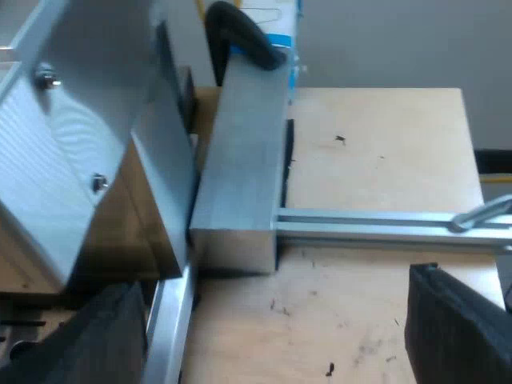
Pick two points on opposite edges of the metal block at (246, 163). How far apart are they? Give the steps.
Real size ≈ 7.9 cm
Edge pixels: (207, 160), (282, 166)
Apparent size = √((282 - 207)² + (166 - 160)²) = 75 px
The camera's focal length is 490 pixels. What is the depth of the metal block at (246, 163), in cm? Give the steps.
Depth = focal length · real size / apparent size = 490 · 7.9 / 75 = 51.6 cm
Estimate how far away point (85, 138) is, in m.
0.26
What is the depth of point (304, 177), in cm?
59.2
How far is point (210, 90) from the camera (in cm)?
67.9
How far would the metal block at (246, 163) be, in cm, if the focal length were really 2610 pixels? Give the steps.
Depth = focal length · real size / apparent size = 2610 · 7.9 / 75 = 274.9 cm
